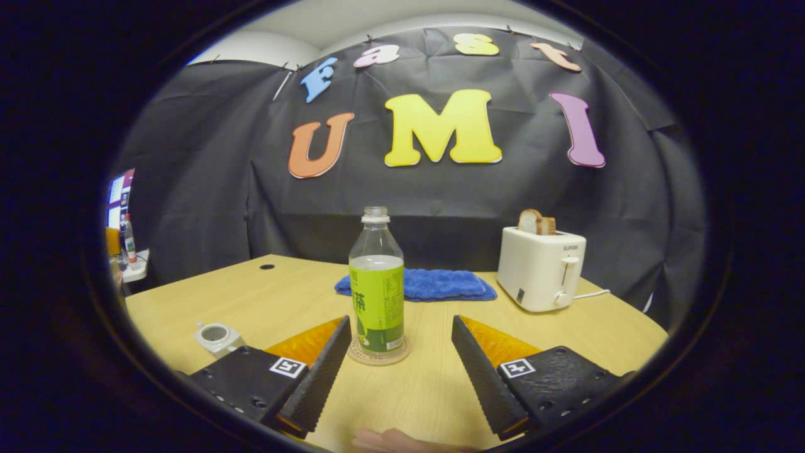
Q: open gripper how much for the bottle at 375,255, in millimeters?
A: 59 millimeters.
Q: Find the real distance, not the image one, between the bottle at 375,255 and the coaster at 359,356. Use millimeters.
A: 164 millimeters.
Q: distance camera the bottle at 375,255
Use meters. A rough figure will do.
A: 0.21 meters.
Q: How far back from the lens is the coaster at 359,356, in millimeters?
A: 219 millimeters.
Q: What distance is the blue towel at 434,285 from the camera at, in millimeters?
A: 452 millimeters.
